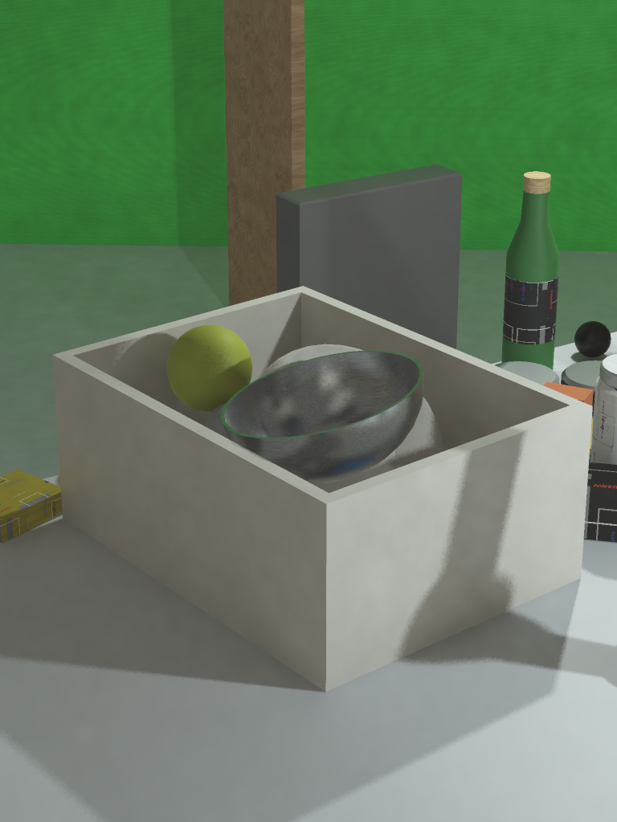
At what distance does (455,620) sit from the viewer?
153.3 centimetres

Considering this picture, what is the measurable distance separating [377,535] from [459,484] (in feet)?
0.30

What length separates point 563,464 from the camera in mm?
1559

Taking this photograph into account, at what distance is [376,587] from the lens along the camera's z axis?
4.770ft

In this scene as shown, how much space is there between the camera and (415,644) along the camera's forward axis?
150.8 centimetres

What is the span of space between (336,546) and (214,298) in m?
3.29

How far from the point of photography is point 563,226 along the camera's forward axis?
196.46 inches

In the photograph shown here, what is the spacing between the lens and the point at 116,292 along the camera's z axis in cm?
470.9

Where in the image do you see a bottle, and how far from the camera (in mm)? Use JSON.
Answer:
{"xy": [532, 279], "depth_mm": 2017}

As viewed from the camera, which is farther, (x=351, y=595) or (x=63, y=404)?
(x=63, y=404)

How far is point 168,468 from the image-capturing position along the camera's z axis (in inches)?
61.39

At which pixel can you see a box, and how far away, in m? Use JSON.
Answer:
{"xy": [26, 503], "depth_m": 1.710}

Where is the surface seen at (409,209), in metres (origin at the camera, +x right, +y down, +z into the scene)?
(0.183, -0.366, 3.253)

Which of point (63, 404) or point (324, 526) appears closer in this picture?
point (324, 526)

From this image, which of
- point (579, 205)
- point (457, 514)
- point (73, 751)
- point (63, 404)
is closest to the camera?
point (73, 751)

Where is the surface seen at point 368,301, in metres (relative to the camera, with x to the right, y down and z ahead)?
(0.109, -0.200, 3.274)

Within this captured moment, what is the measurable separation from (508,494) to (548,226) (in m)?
0.57

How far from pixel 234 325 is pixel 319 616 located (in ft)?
1.43

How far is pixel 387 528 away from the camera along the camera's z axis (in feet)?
4.72
